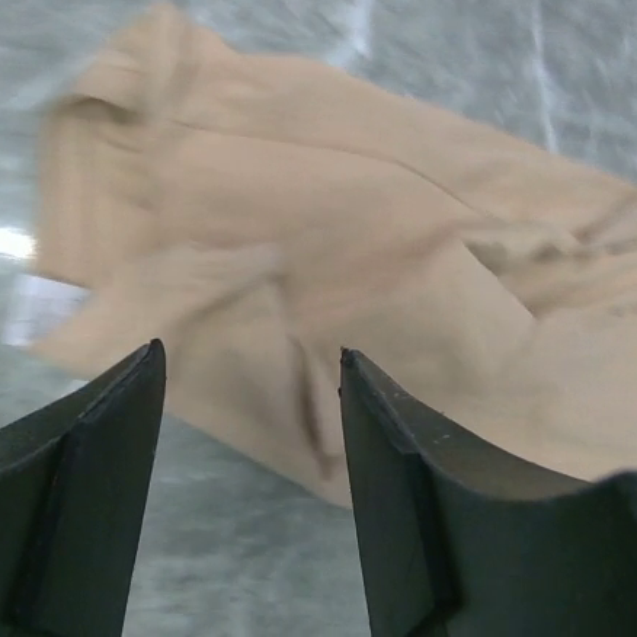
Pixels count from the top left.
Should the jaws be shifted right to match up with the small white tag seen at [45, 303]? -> nope
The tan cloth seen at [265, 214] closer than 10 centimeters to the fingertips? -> nope
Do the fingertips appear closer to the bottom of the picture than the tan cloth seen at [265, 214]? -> Yep.
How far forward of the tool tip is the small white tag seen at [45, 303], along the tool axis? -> 7.8 centimeters more.
